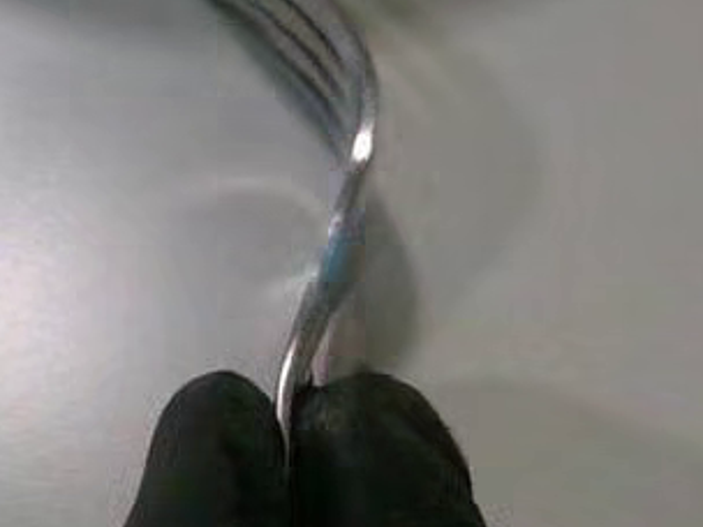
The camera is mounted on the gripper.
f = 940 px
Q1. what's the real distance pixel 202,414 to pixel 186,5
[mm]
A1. The distance is about 72 mm.

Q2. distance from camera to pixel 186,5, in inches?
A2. Maybe 5.3 in.

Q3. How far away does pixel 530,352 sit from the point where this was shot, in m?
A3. Approximately 0.117 m.

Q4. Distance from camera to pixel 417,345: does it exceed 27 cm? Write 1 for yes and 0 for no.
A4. 0

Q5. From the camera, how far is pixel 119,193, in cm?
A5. Looks like 12.1 cm.

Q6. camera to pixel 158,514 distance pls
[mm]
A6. About 69 mm from the camera.

